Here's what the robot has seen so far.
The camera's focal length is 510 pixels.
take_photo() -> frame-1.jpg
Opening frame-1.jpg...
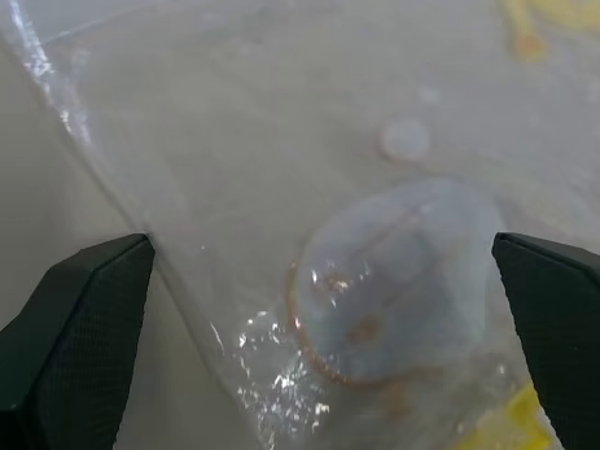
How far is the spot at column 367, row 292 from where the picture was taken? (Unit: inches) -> 4 in
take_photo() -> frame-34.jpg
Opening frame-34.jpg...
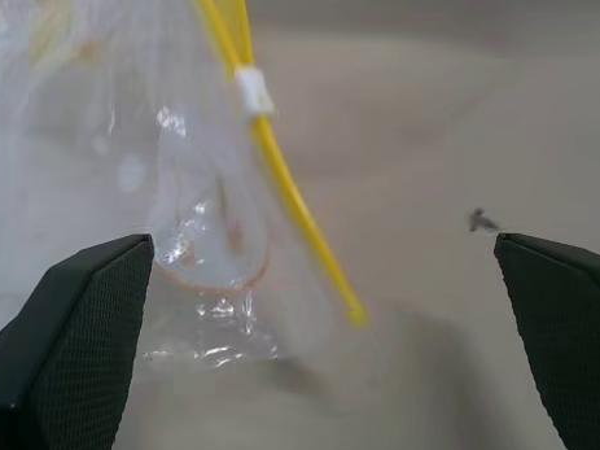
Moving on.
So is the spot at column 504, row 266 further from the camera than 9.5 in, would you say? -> No
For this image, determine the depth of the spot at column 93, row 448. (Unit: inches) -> 3 in
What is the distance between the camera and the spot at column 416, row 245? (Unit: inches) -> 5 in
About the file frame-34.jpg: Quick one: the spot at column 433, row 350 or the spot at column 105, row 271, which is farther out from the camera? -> The spot at column 433, row 350
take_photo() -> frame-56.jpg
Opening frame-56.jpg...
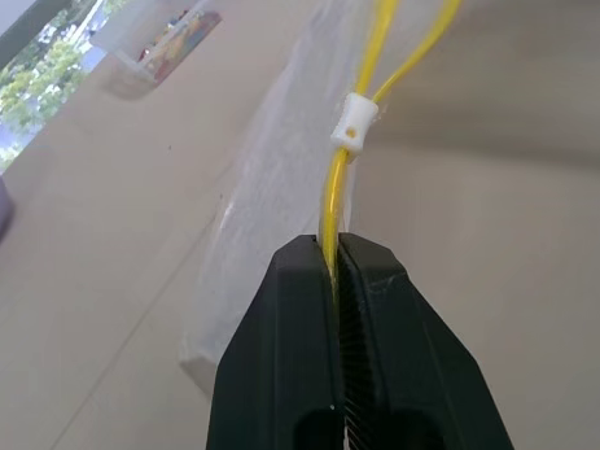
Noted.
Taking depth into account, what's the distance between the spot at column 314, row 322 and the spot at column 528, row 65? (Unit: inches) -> 6 in
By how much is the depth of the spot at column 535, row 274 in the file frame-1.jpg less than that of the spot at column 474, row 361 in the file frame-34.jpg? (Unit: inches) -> 1 in
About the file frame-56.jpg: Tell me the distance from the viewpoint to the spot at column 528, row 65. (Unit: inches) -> 7 in
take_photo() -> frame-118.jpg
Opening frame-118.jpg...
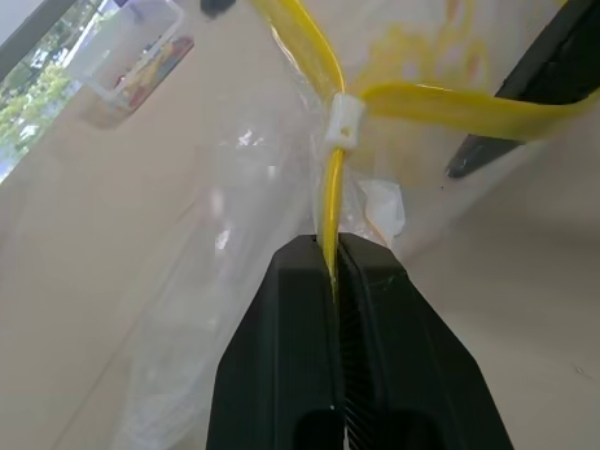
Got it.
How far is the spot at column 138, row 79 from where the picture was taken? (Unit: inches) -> 16 in
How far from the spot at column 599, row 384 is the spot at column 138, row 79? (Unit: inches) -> 15 in
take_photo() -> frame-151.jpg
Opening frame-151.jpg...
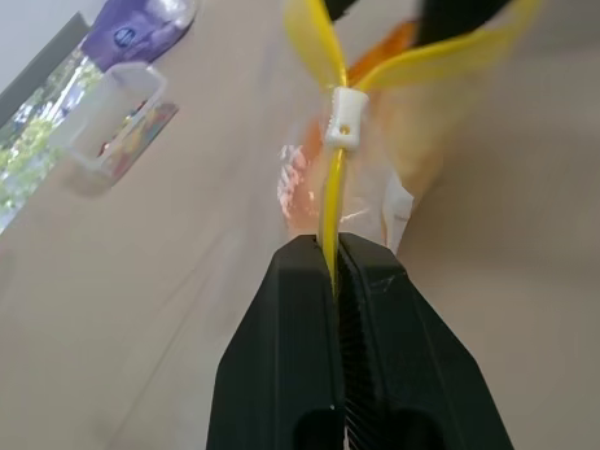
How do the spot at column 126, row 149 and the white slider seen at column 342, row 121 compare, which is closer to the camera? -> The white slider seen at column 342, row 121
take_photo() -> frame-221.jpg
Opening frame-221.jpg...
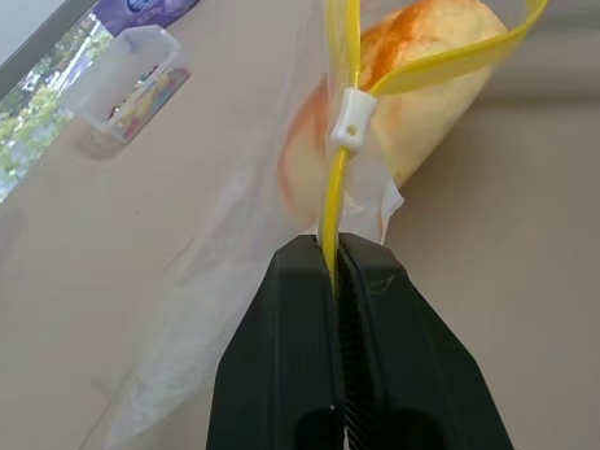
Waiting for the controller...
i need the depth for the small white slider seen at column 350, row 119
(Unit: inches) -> 4 in
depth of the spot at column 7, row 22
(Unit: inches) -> 25 in
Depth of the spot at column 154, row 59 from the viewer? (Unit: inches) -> 16 in
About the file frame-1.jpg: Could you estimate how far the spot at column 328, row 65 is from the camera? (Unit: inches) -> 5 in
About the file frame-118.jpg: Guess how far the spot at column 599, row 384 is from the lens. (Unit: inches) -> 4 in
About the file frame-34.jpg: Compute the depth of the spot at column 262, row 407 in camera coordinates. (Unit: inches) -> 5 in
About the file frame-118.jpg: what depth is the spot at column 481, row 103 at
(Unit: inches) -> 4 in
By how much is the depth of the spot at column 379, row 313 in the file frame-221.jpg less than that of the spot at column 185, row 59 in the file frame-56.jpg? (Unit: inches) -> 12 in
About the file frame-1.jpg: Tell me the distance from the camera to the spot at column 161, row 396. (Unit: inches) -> 4 in
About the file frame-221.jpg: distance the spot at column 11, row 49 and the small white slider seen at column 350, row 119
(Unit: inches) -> 28 in
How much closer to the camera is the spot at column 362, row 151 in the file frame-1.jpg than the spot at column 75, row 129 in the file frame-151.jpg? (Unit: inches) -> 13 in
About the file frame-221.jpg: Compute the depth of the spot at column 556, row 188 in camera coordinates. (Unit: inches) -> 6 in
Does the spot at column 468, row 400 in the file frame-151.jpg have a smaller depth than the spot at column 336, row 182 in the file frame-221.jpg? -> Yes
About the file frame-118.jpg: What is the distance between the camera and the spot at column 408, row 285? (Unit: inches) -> 3 in
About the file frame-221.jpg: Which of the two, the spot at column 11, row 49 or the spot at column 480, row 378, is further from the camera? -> The spot at column 11, row 49
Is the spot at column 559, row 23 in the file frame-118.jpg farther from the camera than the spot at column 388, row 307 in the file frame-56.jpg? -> Yes
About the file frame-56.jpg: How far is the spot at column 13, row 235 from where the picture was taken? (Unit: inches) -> 14 in
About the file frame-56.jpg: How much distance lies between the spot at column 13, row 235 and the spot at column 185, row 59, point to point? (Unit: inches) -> 7 in
